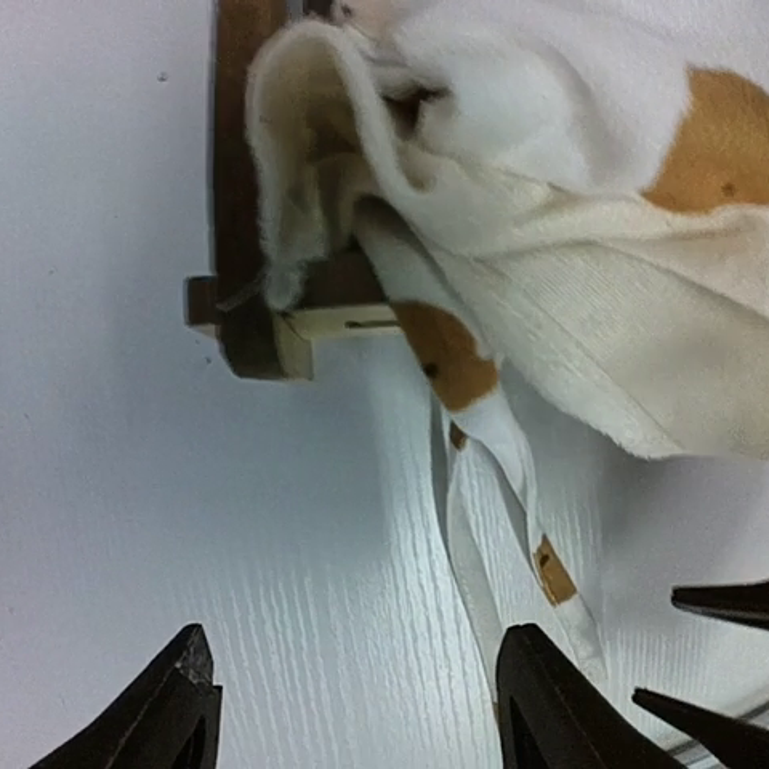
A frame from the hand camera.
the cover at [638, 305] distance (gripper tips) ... 3.2 in.
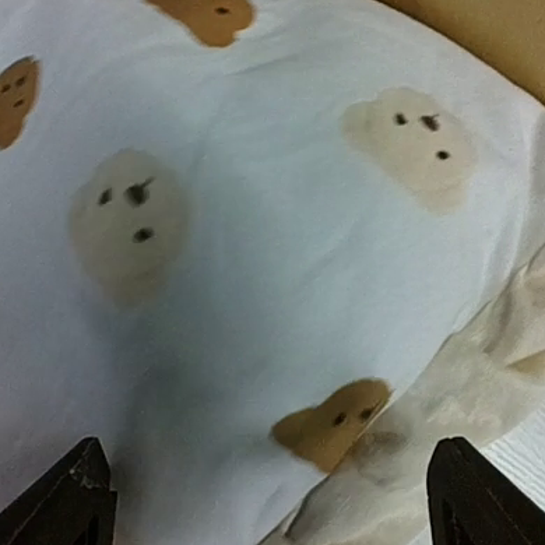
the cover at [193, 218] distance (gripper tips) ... 2.4 in.
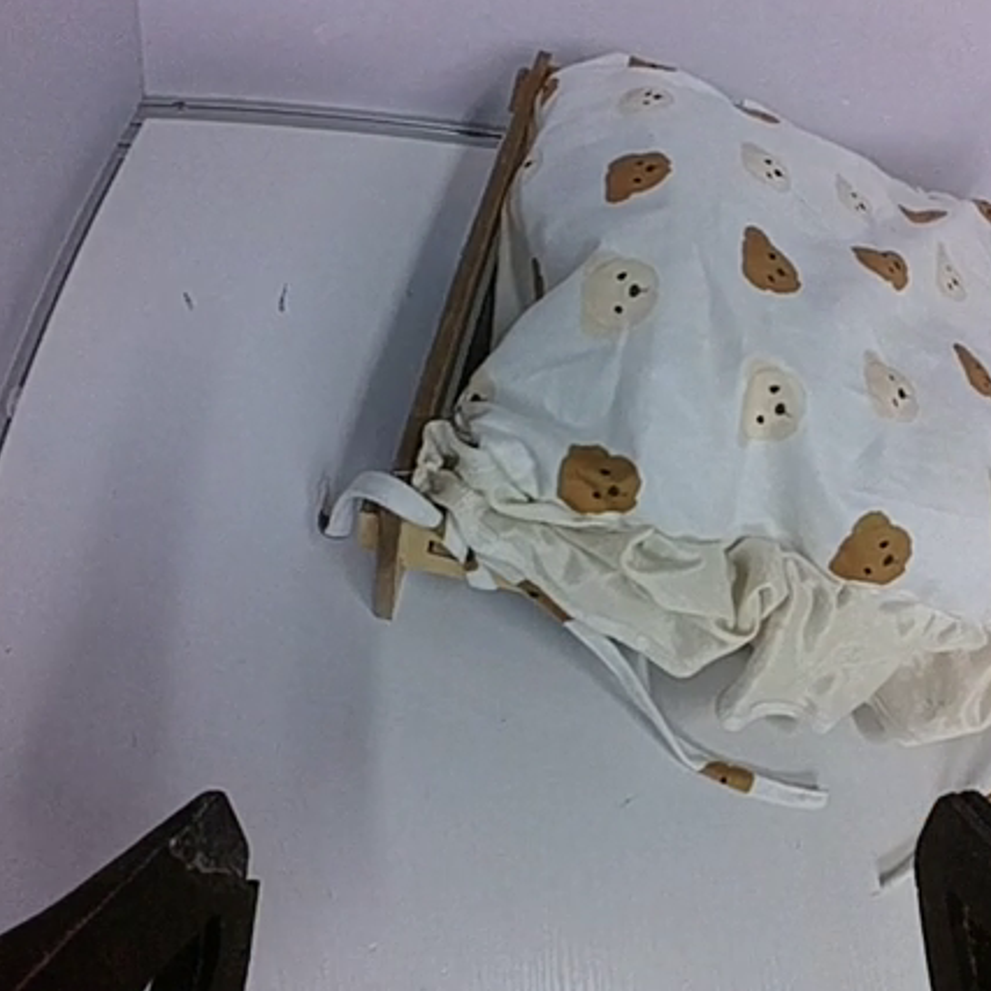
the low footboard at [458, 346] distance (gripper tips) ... 11.1 in.
